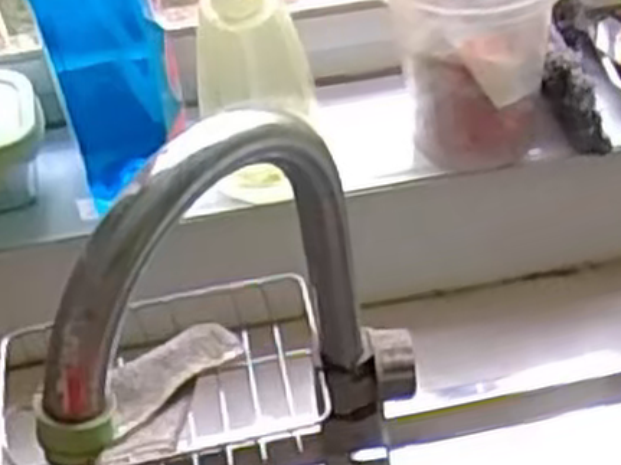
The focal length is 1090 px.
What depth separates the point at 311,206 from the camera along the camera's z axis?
1.708 ft

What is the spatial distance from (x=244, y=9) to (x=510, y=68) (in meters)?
0.17

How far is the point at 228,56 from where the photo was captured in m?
0.71

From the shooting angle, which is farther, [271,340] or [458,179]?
[458,179]

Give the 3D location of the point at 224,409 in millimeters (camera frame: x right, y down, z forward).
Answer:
(-49, 104, 636)

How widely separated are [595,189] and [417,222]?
0.14 m

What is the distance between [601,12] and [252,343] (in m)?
0.36

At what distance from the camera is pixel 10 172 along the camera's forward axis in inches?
29.06

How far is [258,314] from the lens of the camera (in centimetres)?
66.0

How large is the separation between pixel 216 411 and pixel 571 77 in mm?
321

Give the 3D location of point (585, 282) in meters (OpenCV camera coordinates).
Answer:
(0.213, 0.039, 0.822)

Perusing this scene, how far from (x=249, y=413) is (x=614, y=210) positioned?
34.0 centimetres

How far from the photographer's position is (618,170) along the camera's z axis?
798mm

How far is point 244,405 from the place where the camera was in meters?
0.64

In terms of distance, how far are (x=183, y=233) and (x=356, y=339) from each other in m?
0.20

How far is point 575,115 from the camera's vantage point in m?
0.73

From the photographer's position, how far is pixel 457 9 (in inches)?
26.23

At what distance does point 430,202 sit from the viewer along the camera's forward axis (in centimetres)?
78.8

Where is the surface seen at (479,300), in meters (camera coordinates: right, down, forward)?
(0.131, 0.052, 0.829)
